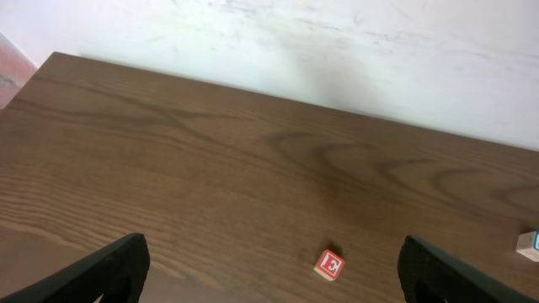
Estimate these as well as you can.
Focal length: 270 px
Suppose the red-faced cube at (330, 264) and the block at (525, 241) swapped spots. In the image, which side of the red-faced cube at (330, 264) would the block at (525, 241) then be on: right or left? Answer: Left.
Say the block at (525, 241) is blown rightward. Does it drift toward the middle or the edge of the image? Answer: The edge.
